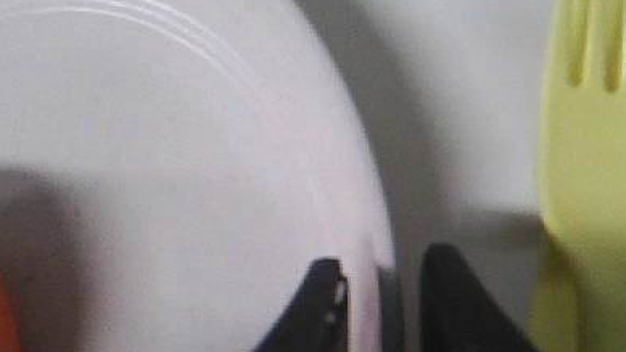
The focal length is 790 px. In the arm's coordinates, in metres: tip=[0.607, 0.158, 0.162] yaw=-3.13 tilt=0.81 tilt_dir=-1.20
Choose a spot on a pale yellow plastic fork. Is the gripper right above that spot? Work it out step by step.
Pale yellow plastic fork: pixel (612, 195)
Spot straight below the gripper: (398, 312)
Offset right in the image ~ 0.031 m
Offset up in the image ~ 0.019 m
Image right, in the arm's axes = (cos(yaw), sin(yaw)) = (cos(-3.13), sin(-3.13)) = (-1.000, -0.012)
Image up, in the arm's axes = (-sin(yaw), cos(yaw)) = (0.012, -1.000)
Move = offset right * image right + offset up * image up = 0.031 * (-1.000, -0.012) + 0.019 * (0.012, -1.000) = (-0.031, -0.019) m
Goal = tip + move = (0.607, 0.158) + (-0.031, -0.019) = (0.576, 0.139) m
Length of the move = sqrt((-0.031)**2 + (-0.019)**2) = 0.036 m
Lined up (within 0.02 m)? 0.036 >= 0.02, so no
